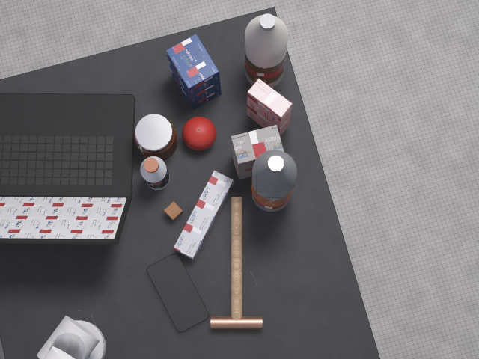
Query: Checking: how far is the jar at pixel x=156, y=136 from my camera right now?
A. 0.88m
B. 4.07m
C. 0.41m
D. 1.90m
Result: D
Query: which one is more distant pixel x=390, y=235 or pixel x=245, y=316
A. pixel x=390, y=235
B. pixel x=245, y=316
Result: A
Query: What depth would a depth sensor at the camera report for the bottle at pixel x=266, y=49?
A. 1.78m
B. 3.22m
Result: A
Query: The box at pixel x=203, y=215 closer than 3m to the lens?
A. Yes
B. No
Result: A
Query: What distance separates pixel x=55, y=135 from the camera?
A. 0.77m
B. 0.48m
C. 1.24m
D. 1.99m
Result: D
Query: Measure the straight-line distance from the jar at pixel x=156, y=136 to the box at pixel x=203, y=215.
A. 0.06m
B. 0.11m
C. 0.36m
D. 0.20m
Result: D
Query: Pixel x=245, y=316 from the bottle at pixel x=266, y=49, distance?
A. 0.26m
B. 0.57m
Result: B
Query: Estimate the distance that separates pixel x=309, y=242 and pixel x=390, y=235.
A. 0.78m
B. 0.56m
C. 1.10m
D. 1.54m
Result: A
